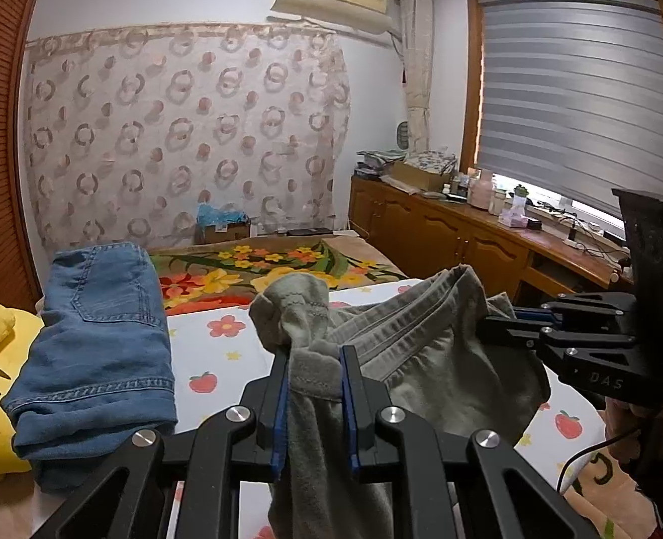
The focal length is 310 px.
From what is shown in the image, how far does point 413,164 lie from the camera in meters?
2.036

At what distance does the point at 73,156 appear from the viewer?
4.423 feet

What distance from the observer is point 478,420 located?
0.463ft

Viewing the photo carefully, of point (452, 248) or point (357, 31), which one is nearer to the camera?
point (452, 248)

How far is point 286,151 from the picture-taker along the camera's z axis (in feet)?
6.796

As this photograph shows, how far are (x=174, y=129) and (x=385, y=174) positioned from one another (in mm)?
1482

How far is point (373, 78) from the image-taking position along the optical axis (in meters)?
2.135

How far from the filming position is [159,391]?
0.222 metres

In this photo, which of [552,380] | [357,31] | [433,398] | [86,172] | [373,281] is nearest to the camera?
[433,398]

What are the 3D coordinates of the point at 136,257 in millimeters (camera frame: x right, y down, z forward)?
(-237, -16, 326)

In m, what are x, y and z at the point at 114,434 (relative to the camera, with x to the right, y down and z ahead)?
(-0.162, 0.124, 0.167)

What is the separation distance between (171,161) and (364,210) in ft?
4.731

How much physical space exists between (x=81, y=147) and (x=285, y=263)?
1.552m

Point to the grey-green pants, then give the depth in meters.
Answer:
(430, 371), 0.148 meters

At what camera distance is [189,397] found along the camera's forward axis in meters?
0.302

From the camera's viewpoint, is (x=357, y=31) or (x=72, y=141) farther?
(x=357, y=31)

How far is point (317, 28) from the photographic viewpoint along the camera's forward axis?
5.804 ft

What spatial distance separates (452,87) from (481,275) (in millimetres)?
1400
